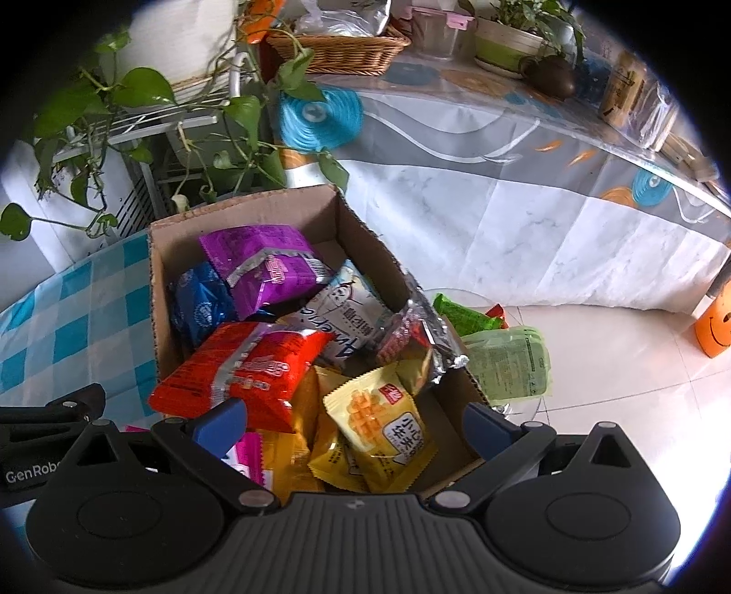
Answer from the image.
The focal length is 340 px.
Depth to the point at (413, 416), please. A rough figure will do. 22 centimeters
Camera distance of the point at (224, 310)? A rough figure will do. 25 centimeters
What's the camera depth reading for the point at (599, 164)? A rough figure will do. 39 centimeters
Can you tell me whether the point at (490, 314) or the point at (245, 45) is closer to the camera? the point at (245, 45)
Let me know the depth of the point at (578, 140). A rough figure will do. 36 centimeters
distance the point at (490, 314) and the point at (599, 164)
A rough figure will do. 31 centimeters
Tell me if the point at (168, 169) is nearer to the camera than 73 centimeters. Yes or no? yes
